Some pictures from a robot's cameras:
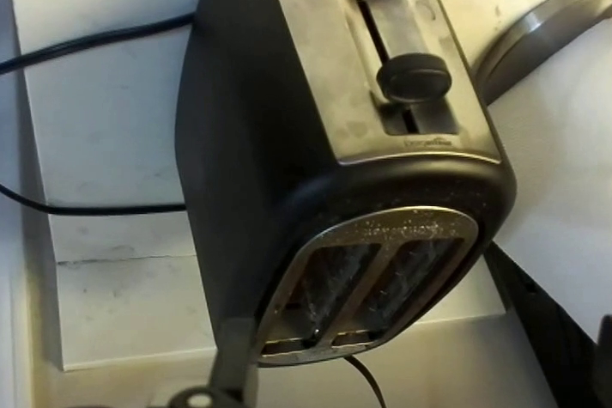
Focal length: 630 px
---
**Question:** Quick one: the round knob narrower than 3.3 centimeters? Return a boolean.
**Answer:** true

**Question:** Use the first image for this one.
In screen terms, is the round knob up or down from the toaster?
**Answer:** up

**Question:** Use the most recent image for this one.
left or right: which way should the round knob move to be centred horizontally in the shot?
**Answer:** left

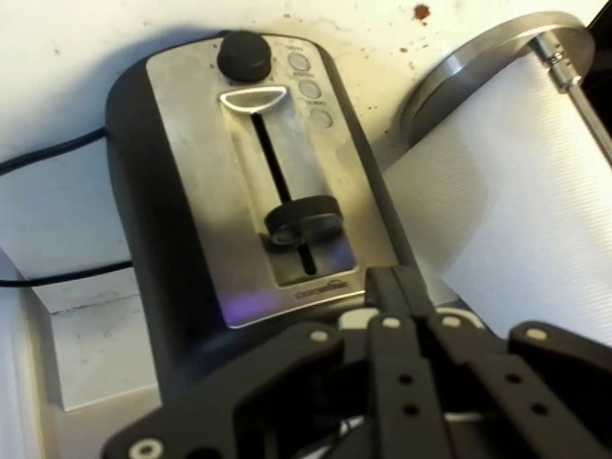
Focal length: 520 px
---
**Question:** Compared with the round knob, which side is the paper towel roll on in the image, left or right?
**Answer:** right

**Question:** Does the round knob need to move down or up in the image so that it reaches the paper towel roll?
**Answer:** down

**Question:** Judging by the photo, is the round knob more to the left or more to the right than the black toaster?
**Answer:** right

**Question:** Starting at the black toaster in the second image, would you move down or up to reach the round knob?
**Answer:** up

